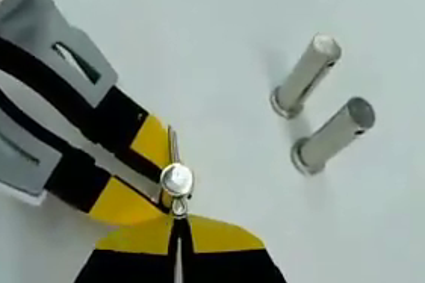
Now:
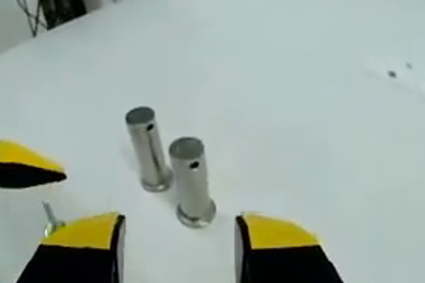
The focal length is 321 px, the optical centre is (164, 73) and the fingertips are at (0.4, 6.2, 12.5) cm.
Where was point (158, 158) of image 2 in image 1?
[308, 89]
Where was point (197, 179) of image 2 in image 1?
[347, 143]
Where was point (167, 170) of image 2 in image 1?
[302, 102]
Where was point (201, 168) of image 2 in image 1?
[359, 137]
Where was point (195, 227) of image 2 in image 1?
[302, 173]
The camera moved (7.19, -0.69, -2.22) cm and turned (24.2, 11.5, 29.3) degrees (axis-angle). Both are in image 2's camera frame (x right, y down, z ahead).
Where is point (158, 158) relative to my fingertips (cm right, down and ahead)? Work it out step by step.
In image 1: (308, 89)
Lens distortion: too large to triangulate
Depth ≈ 21.1 cm
Right of the camera = (x - centre x) · depth / focal length = (158 - 164) · 21.1 / 321 = -0.4 cm
Down from the camera = (y - centre y) · depth / focal length = (158 - 73) · 21.1 / 321 = 5.6 cm
From the fingertips = (right, down, depth) - fingertips = (-0.4, 5.6, 21.1) - (0.4, 6.2, 12.5) = (-0.8, -0.6, 8.6) cm
Between the fingers? no
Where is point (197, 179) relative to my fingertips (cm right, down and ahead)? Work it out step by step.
In image 1: (347, 143)
Lens distortion: too large to triangulate
Depth ≈ 17.1 cm
Right of the camera ≈ 1.9 cm
Down from the camera ≈ 5.9 cm
From the fingertips = (right, down, depth) - fingertips = (1.9, 5.9, 17.1) - (0.4, 6.2, 12.5) = (1.5, -0.3, 4.6) cm
Between the fingers? no
